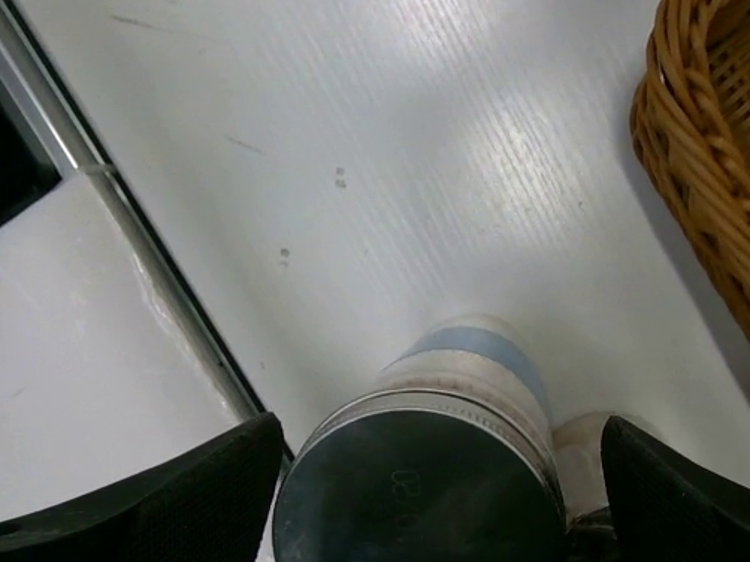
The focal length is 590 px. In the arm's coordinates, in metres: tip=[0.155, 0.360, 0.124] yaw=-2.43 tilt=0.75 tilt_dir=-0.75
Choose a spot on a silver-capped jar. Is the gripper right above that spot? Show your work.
Silver-capped jar: at (422, 519)
Spot straight below the gripper: (439, 426)
Gap right in the image ≈ 0.003 m
Gap up in the image ≈ -0.008 m
Image right, in the arm's axes = (cos(yaw), sin(yaw)) = (cos(-2.43), sin(-2.43)) = (-0.757, -0.653)
Image up, in the arm's axes = (-sin(yaw), cos(yaw)) = (0.653, -0.757)
Move = gap right * image right + gap up * image up = 0.003 * (-0.757, -0.653) + (-0.008) * (0.653, -0.757) = (-0.007, 0.004) m
New position = tip + move = (0.155, 0.360) + (-0.007, 0.004) = (0.148, 0.364) m
Length of the move = sqrt((-0.007)^2 + 0.004^2) = 0.008 m
Lined up (within 0.02 m)? 0.008 < 0.02, so yes
